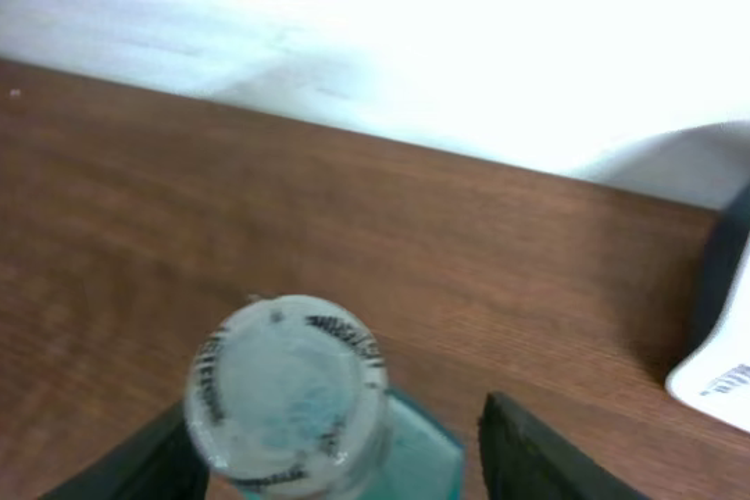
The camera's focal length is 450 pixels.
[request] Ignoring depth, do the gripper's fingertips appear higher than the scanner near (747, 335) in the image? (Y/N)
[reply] N
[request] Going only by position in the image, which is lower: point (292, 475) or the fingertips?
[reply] point (292, 475)
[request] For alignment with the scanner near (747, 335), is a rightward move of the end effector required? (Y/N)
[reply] Y
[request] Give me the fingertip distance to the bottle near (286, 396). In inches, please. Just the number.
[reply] 1.2
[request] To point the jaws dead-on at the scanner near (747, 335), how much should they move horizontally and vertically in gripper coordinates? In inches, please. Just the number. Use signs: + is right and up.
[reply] 6.4, -1.4
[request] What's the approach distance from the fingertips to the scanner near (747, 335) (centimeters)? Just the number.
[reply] 8.0
